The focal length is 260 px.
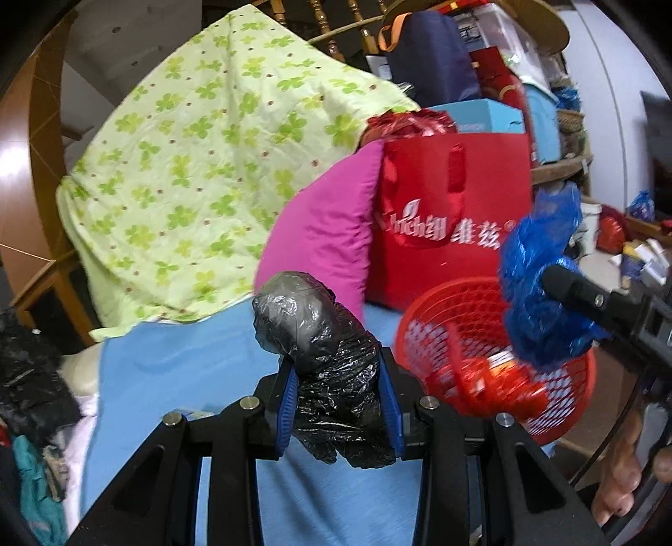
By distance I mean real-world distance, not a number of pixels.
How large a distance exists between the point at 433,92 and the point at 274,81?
50.8cm

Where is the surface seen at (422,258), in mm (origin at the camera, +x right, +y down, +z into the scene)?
(146, -50, 414)

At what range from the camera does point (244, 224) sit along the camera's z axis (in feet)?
3.113

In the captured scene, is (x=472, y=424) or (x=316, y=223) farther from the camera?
(x=316, y=223)

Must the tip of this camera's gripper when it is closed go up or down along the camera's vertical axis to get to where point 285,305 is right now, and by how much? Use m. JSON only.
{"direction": "up", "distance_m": 0.028}

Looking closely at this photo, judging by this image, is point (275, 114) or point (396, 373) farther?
point (275, 114)

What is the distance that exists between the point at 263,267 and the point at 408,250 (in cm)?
32.3

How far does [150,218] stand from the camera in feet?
2.650

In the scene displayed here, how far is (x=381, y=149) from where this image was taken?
398 millimetres

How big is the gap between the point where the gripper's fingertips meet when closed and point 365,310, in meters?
0.434

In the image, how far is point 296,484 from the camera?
25.0 cm

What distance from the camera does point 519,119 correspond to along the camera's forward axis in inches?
18.21

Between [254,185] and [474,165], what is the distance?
0.772 meters

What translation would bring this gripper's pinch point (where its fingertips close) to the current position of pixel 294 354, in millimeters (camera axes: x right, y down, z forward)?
(-16, -8, -31)

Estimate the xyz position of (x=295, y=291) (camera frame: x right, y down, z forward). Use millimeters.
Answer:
(-16, 1, 105)

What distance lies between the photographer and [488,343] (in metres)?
0.348

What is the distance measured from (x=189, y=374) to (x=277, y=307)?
538mm

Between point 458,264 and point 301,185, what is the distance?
555mm

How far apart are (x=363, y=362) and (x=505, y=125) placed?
688 millimetres

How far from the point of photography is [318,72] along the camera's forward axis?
1.993ft

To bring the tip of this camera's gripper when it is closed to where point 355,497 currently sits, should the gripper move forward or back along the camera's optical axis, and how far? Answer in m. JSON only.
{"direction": "forward", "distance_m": 0.094}

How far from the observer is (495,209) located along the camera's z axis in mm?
298

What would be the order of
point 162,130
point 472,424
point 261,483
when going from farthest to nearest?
point 162,130 > point 261,483 > point 472,424

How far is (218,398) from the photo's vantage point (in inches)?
16.36

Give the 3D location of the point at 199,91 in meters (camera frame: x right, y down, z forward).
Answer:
(-0.579, -0.840, 0.736)

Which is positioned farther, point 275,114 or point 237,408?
point 275,114

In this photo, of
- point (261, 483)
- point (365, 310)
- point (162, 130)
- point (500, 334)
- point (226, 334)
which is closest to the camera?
point (261, 483)
